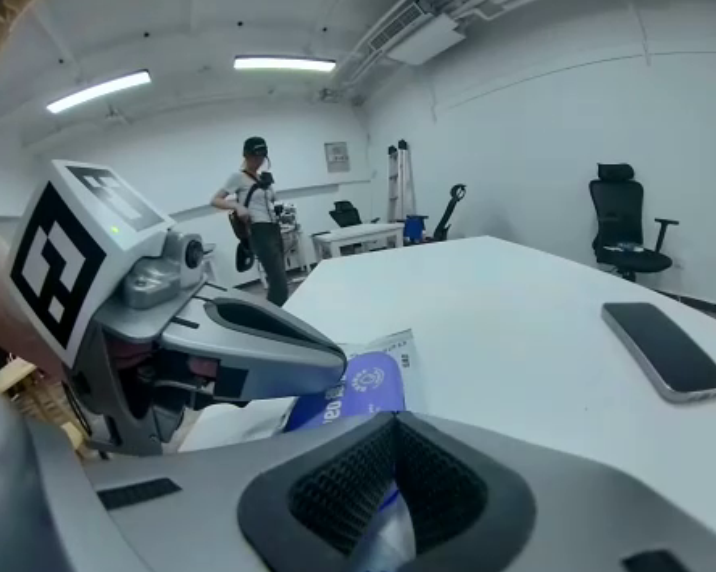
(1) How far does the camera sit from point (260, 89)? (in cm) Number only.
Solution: 310
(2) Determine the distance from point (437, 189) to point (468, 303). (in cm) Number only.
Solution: 338
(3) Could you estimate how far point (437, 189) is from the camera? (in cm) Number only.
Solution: 323
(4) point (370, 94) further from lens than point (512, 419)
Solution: Yes.
